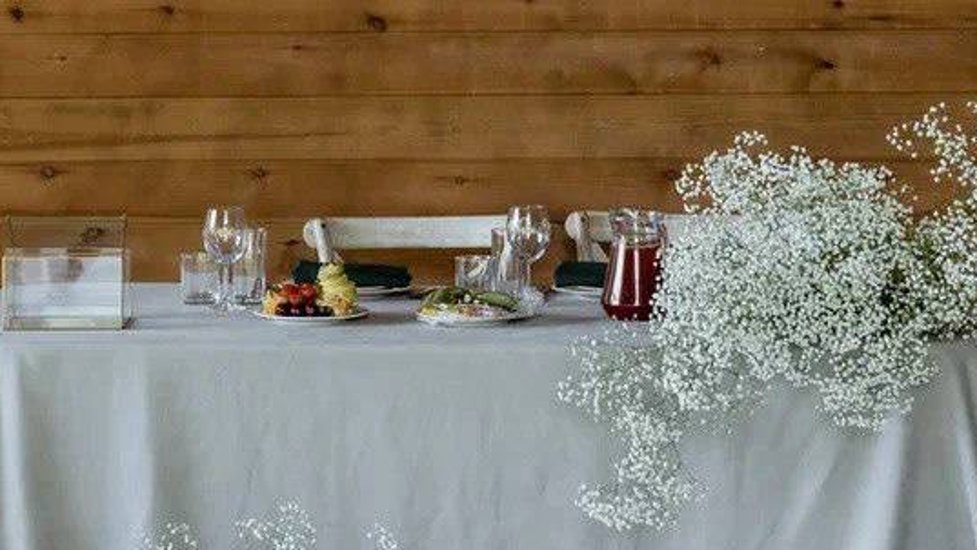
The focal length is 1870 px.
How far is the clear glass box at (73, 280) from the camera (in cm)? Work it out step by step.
Opposite edges: (0, 273), (129, 273)
Physical span: about 17.8 cm
Span in the image = 129 - 0 = 129 px
Distance = focal length * physical span / span in the image = 1870 * 17.8 / 129 = 258.0 cm
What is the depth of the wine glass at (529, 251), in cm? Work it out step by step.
Opposite edges: (523, 205), (520, 289)
Physical span: about 12.7 cm
Span in the image = sqrt((523 - 520)^2 + (289 - 205)^2) = 84 px
Distance = focal length * physical span / span in the image = 1870 * 12.7 / 84 = 282.7 cm
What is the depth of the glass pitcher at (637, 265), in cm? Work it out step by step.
Opposite edges: (639, 209), (628, 321)
Physical span: about 16.0 cm
Span in the image = sqrt((639 - 628)^2 + (321 - 209)^2) = 113 px
Distance = focal length * physical span / span in the image = 1870 * 16.0 / 113 = 264.8 cm
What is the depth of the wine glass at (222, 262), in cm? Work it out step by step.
Opposite edges: (231, 206), (218, 307)
Physical span: about 15.4 cm
Span in the image = sqrt((231 - 218)^2 + (307 - 206)^2) = 102 px
Distance = focal length * physical span / span in the image = 1870 * 15.4 / 102 = 282.3 cm
